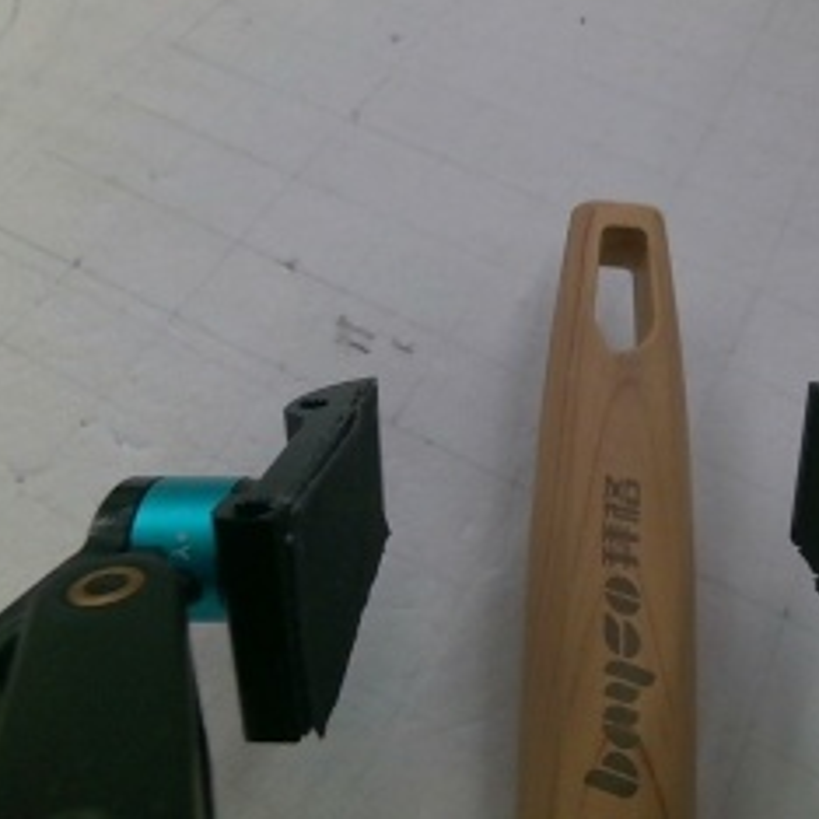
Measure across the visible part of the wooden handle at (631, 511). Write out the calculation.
Real size ≈ 2.2 cm
Edge pixels: (533, 511), (691, 511)
Size in pixels = 691 − 533 = 158 px
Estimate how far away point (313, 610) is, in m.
0.073
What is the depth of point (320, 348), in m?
0.139
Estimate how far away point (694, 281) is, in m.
0.151
